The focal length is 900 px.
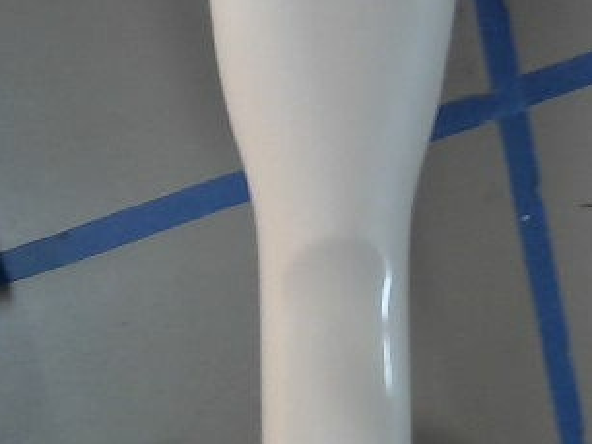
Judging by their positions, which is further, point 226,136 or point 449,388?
point 449,388

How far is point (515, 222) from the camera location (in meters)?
0.29

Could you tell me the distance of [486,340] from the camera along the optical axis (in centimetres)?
29.8

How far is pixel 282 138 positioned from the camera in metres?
0.13

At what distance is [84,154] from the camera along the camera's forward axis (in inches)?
10.18

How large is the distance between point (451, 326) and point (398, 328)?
0.16 meters

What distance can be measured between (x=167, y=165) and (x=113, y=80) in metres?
0.03

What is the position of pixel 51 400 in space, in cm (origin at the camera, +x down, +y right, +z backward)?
(5.5, -7.6, -27.5)

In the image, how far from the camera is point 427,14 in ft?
0.44

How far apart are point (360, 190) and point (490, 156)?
0.519 feet

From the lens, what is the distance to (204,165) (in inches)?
10.47

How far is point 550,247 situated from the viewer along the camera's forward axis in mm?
293

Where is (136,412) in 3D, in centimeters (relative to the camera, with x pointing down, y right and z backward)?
(6.0, -5.0, -28.1)

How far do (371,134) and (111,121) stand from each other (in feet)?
0.47

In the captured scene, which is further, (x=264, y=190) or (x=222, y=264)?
(x=222, y=264)

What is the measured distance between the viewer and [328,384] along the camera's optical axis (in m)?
0.13

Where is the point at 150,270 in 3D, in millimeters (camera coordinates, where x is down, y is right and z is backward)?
(15, -44, -271)

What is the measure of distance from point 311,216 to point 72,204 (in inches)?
5.72

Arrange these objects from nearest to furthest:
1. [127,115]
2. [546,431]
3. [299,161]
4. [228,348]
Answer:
[299,161], [127,115], [228,348], [546,431]

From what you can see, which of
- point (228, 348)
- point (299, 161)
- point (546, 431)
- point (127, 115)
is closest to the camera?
point (299, 161)

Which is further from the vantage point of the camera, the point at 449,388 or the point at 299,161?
the point at 449,388

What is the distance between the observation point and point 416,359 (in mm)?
295

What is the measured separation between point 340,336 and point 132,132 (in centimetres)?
14.5
